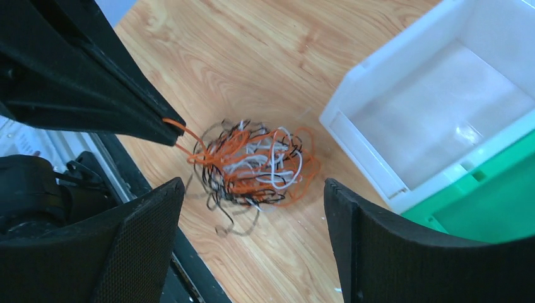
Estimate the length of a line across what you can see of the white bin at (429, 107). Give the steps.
Physical span ~ 12.0 cm
Edges: (404, 31), (495, 153)
Span in pixels = sqrt((495 - 404)**2 + (153 - 31)**2) = 152 px
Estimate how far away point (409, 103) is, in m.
0.29
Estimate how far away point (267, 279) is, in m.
0.29
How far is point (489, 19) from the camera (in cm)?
23.8
